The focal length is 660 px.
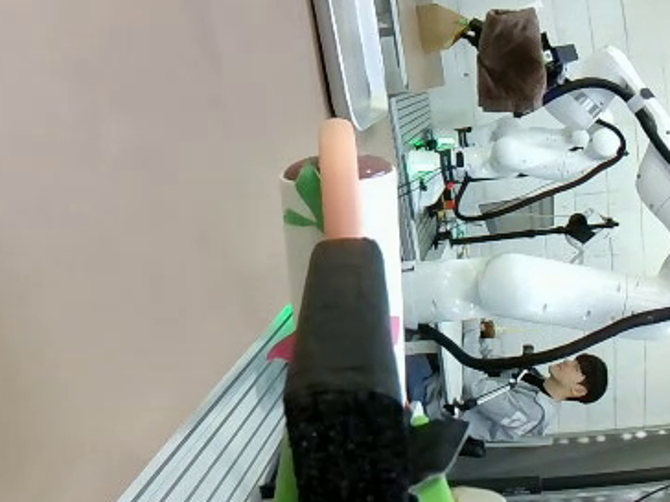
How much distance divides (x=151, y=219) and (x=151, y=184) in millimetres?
24

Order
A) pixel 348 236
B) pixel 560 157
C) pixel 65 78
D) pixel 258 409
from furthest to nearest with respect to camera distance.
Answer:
pixel 560 157, pixel 258 409, pixel 65 78, pixel 348 236

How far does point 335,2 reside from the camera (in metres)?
0.94

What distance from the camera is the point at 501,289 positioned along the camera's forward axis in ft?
3.58

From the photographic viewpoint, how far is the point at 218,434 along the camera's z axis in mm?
772

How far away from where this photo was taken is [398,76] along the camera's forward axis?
222.5 cm

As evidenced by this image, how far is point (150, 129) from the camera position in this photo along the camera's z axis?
44.5 centimetres

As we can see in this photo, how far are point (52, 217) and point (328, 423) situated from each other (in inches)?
11.30

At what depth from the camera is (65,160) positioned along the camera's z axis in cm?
35.4

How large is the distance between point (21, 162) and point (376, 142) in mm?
840

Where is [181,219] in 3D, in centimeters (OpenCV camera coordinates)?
(-11.2, -2.4, 47.7)

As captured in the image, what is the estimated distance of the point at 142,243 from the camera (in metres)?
0.42

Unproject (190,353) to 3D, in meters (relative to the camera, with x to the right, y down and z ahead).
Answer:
(-0.106, 0.074, 0.473)

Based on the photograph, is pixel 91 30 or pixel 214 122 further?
pixel 214 122

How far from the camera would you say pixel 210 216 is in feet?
1.71

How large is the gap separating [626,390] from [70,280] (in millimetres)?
4633

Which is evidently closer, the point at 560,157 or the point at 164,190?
the point at 164,190

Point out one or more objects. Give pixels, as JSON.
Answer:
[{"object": "white container", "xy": [367, 214]}]
